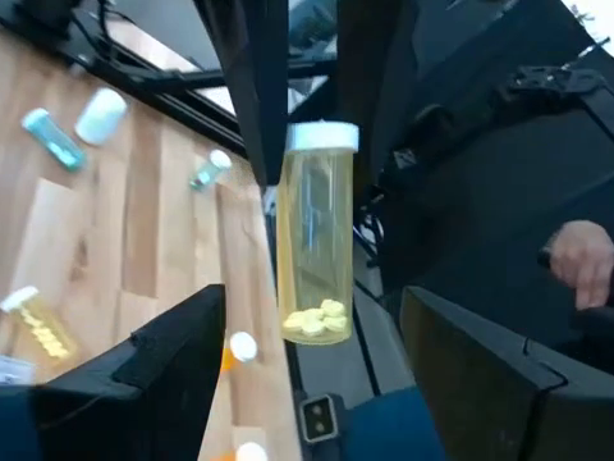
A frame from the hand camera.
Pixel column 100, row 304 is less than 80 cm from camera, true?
Yep
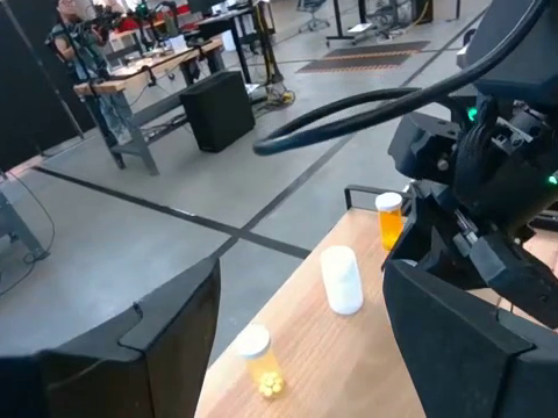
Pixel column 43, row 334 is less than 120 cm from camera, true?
Nope
